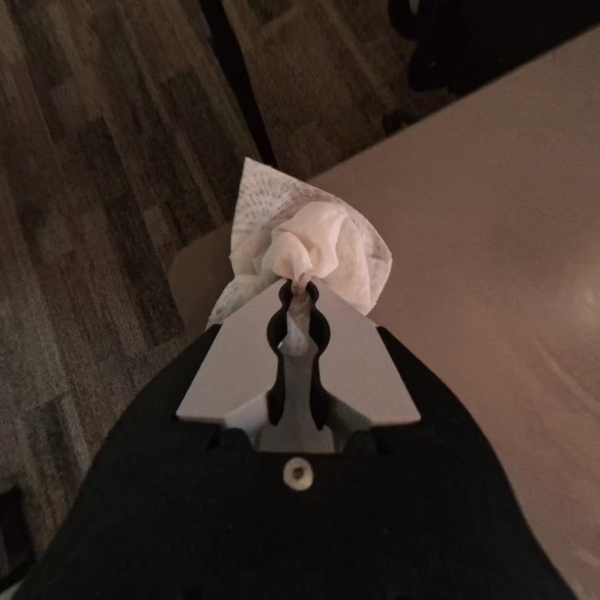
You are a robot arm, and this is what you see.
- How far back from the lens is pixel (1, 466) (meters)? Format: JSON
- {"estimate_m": 0.931}
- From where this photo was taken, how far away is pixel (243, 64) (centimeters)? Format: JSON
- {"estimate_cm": 35.6}
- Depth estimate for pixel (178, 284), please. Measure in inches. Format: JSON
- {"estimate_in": 6.8}
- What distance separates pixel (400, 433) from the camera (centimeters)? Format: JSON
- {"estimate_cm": 6.1}
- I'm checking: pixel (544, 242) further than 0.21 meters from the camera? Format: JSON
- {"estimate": false}
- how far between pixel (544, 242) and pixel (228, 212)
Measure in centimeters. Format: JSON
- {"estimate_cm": 95.1}
